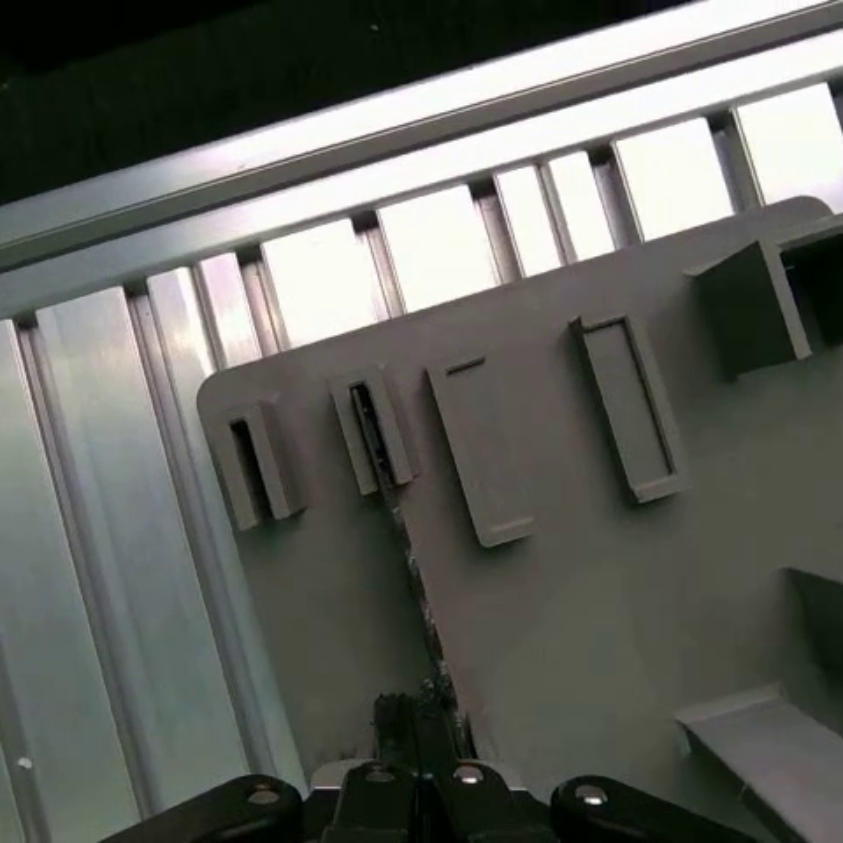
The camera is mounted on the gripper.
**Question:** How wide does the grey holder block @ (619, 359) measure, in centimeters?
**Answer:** 2

